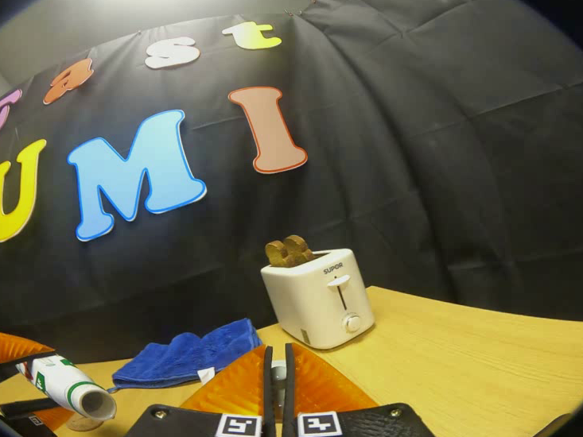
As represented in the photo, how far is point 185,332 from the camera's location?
452 millimetres

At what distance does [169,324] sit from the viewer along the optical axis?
48.9 cm

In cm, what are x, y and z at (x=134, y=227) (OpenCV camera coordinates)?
(-35.6, 1.8, 49.9)

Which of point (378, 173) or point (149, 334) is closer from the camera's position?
point (149, 334)

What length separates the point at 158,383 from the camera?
291 millimetres

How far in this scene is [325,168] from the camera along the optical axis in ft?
2.273

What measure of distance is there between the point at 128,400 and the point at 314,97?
3.254 feet

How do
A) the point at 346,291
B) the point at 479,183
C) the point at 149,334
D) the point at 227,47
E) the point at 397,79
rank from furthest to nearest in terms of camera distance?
the point at 227,47 → the point at 397,79 → the point at 149,334 → the point at 479,183 → the point at 346,291

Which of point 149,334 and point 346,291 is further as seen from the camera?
point 149,334

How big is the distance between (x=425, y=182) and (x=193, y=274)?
577mm

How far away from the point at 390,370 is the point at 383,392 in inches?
1.64

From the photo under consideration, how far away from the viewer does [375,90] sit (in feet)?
1.938

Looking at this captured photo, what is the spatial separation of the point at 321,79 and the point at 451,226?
25.64 inches

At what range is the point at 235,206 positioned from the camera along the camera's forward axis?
0.590 meters

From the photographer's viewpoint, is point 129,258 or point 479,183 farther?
point 129,258

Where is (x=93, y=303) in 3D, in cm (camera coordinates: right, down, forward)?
(-46.2, 21.8, 43.1)

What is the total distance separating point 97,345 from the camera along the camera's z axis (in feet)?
1.356

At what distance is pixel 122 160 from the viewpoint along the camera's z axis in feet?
1.698

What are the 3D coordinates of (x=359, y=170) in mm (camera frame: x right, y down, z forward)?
(184, -149, 666)

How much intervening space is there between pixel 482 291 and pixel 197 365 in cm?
58.4

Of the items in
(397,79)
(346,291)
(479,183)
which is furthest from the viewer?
(397,79)

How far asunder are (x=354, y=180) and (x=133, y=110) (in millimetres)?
669

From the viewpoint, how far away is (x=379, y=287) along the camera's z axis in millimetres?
608
